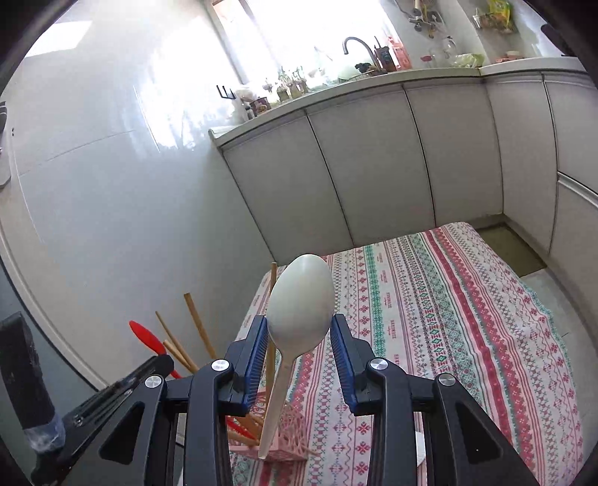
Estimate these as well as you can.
**Question:** Given 100 millimetres, is the pink basket at pixel (289, 445) nearer the camera than that?
(A) Yes
(B) No
**Answer:** B

**Question:** Given 150 millimetres, is the white spoon at pixel (300, 302) nearer the camera than that?
(A) No
(B) Yes
**Answer:** B

**Question:** Given 100 millimetres, is the red spoon at pixel (148, 338) nearer the camera than that?
(A) No
(B) Yes
**Answer:** A

**Question:** Given 900 millimetres, is the spot at pixel (258, 102) nearer the camera than that?
(A) Yes
(B) No
**Answer:** B

**Question:** Given 200 millimetres, is the striped patterned cloth at pixel (448, 298) nearer the camera than that?
(A) No
(B) Yes
**Answer:** A

**Question:** Given 310 millimetres, is the spot at pixel (475, 138) nearer the camera than that?
(A) Yes
(B) No
**Answer:** B

